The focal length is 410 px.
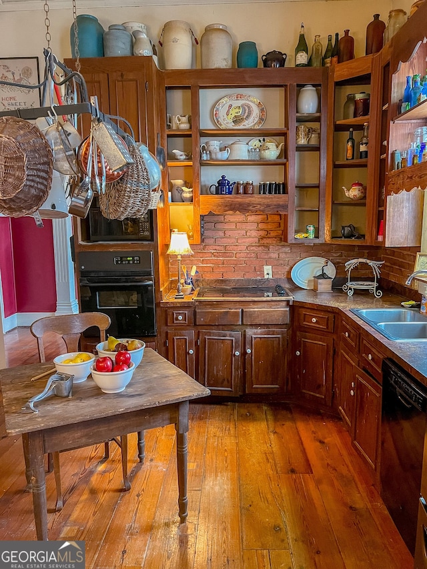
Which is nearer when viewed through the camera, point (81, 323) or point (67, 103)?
point (67, 103)

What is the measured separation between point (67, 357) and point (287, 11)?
3305 mm

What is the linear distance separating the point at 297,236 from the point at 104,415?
236cm

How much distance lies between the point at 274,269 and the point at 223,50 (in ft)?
6.15

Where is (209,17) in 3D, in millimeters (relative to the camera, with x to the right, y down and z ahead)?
(-31, -2273, 3533)

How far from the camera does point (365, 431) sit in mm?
2434

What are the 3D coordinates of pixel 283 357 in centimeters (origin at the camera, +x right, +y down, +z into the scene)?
(57, 59, 335)

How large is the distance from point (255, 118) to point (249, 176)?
481 mm

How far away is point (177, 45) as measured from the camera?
3318 mm

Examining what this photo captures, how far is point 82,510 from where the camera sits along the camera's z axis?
2213mm

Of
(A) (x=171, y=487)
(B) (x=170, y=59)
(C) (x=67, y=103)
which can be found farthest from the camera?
(B) (x=170, y=59)

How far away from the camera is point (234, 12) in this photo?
3.51 meters

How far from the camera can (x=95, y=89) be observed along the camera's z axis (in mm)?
3141

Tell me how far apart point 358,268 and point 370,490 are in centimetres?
194

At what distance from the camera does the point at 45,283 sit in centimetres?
601

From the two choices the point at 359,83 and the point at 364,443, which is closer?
the point at 364,443

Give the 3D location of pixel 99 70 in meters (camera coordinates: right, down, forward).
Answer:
(-0.86, -1.61, 3.12)

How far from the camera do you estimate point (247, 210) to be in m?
3.45

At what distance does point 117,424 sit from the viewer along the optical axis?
1798 millimetres

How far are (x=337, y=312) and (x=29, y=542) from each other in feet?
7.45

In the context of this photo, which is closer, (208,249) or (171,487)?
(171,487)

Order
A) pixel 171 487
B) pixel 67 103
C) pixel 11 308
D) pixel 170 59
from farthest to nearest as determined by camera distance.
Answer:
pixel 11 308
pixel 170 59
pixel 171 487
pixel 67 103

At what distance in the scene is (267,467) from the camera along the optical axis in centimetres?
258
